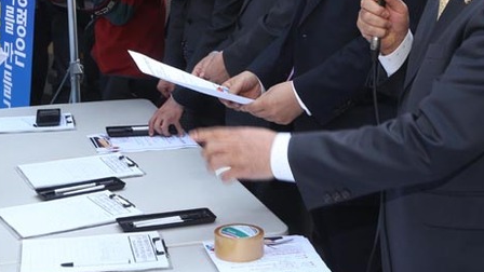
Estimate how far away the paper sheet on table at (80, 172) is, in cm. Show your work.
Edge pixels: (23, 177), (136, 163)
Physical size: about 33.7 cm
Size in the image = sqrt((136 - 23)^2 + (177 - 163)^2) = 114 px
Focal length: about 820 px
Depth = focal length * physical size / size in the image = 820 * 33.7 / 114 = 242.4 cm
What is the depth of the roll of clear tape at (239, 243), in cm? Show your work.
Edge pixels: (213, 243), (264, 243)
Physical size: about 10.9 cm
Size in the image = 264 - 213 = 51 px
Depth = focal length * physical size / size in the image = 820 * 10.9 / 51 = 175.3 cm
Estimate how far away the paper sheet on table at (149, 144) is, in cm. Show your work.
Edge pixels: (92, 144), (196, 144)
Physical size: about 34.9 cm
Size in the image = 196 - 92 = 104 px
Depth = focal length * physical size / size in the image = 820 * 34.9 / 104 = 275.2 cm
